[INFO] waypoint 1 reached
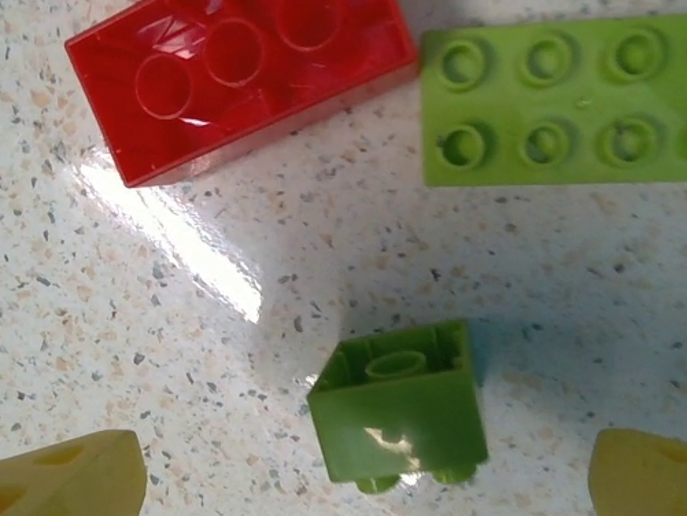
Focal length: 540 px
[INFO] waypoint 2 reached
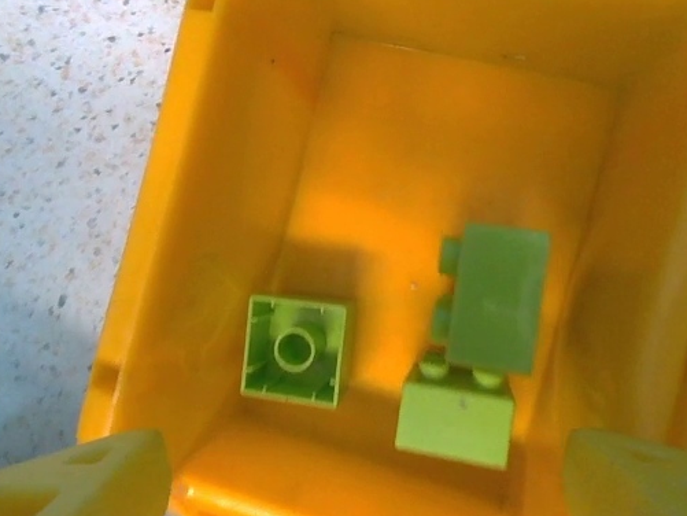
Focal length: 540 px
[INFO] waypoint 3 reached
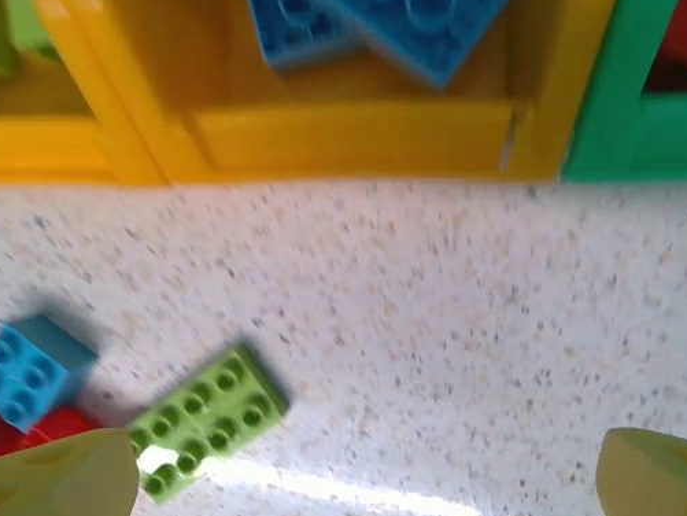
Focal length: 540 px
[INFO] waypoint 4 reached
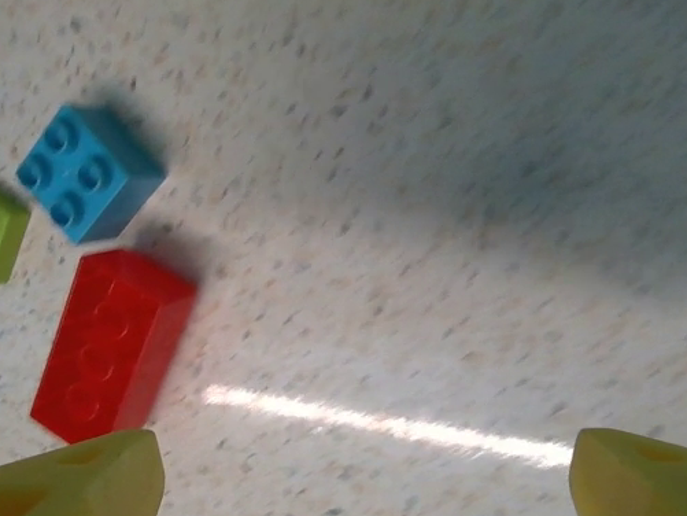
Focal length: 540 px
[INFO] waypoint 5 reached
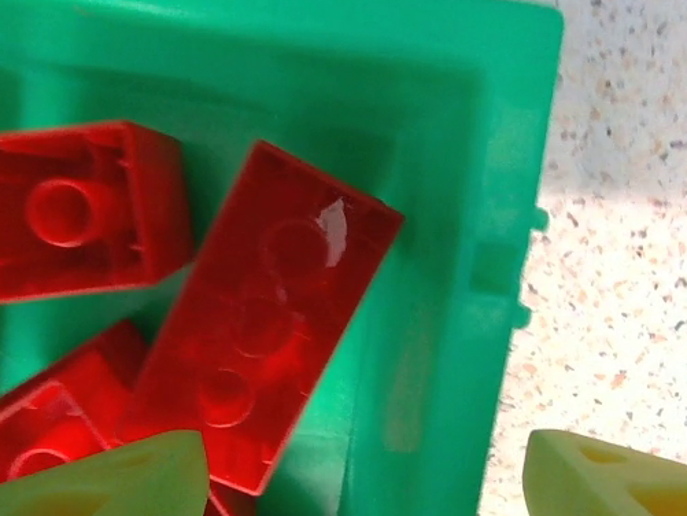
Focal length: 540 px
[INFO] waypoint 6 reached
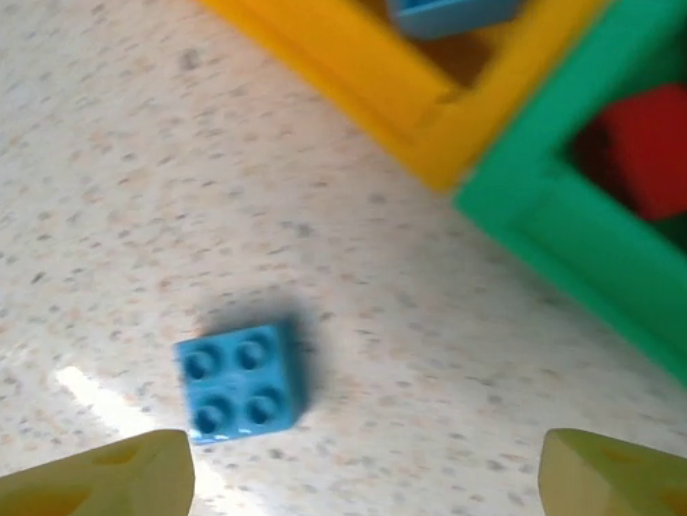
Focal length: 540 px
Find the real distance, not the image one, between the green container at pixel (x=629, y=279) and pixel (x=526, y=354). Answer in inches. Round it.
2
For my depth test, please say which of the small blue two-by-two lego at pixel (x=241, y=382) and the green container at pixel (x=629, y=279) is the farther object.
small blue two-by-two lego
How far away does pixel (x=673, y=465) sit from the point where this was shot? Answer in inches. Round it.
3
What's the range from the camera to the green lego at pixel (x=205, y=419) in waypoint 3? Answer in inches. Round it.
8
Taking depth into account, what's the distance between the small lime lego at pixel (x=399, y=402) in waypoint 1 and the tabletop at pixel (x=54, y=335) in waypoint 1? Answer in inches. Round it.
4
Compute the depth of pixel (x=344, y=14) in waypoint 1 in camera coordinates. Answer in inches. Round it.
4
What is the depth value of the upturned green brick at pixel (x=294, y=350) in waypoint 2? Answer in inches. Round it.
7
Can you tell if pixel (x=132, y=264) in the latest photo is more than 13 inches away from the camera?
No.
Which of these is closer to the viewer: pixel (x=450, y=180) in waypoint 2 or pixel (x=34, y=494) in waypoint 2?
pixel (x=34, y=494) in waypoint 2
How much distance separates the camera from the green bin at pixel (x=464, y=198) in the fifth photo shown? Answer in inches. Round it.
3
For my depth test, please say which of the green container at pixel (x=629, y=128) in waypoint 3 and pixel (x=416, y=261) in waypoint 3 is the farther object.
pixel (x=416, y=261) in waypoint 3
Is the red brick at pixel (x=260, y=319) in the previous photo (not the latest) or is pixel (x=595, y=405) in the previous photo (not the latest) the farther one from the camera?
pixel (x=595, y=405) in the previous photo (not the latest)
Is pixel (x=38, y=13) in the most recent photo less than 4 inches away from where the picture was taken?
No.
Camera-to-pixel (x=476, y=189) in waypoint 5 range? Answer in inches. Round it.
3
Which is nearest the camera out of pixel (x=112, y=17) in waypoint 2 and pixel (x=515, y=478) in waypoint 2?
pixel (x=515, y=478) in waypoint 2
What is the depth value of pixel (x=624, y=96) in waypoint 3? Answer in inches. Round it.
5
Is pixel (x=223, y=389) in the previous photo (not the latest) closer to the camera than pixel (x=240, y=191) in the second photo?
Yes.
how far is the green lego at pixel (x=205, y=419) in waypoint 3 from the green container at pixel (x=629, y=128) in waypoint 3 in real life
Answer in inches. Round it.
7
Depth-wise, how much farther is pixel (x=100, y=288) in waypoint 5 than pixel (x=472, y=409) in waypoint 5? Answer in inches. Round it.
1
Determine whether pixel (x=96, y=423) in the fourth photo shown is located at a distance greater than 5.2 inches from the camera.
Yes.
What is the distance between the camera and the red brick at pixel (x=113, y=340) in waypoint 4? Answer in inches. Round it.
7
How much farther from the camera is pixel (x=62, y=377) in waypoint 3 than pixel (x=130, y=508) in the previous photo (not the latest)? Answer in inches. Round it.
5
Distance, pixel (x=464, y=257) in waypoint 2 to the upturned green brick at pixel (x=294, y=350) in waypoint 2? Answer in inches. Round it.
3
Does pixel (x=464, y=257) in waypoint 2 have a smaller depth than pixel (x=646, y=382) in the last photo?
Yes.
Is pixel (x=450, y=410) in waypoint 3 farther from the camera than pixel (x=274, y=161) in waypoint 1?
Yes.
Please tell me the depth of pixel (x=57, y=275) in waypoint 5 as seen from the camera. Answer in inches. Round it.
4
